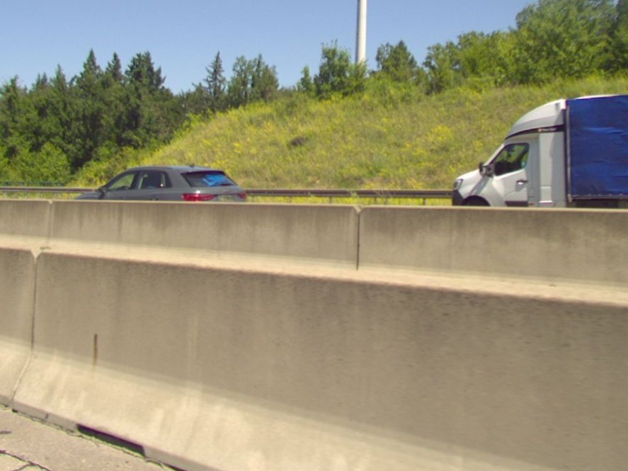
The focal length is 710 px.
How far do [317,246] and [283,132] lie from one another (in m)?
31.7

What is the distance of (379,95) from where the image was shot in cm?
4065

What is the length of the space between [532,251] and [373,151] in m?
27.6

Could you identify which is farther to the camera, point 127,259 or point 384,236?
point 127,259

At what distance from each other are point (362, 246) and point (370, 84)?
3412 centimetres

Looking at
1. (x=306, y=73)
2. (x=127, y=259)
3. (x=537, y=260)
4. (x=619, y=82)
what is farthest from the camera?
(x=306, y=73)

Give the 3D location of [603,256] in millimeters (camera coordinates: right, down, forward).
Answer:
(2490, 164, 6417)

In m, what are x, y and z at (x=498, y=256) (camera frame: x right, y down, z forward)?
(1.73, 0.19, 6.94)

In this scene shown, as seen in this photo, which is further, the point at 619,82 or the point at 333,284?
the point at 619,82

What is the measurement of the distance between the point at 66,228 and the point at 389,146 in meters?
24.2

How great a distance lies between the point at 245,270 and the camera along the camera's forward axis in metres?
8.74

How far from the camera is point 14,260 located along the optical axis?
1170 centimetres

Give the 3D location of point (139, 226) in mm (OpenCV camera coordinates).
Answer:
(-2505, -123, 9980)

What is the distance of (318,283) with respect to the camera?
799 centimetres

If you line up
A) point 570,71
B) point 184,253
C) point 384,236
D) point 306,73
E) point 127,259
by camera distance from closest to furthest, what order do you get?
point 384,236, point 184,253, point 127,259, point 570,71, point 306,73

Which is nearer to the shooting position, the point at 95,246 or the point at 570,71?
the point at 95,246

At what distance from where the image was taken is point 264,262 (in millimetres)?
8585

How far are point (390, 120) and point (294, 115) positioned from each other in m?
6.84

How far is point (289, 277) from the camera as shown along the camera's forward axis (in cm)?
839

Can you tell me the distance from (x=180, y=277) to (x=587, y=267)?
5.00 m

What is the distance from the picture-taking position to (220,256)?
9066mm

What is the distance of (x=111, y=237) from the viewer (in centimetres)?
1033

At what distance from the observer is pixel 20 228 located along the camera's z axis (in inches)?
464
